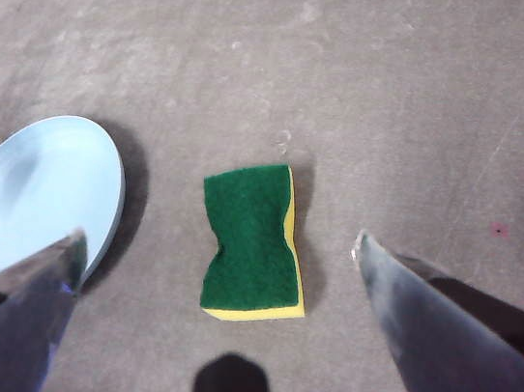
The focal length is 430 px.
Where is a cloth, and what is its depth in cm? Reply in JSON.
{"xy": [250, 238], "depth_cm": 29.3}
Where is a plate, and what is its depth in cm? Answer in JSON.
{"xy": [33, 203], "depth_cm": 42.7}
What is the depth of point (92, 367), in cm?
33.5
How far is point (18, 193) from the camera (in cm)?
44.0
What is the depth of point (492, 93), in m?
0.31
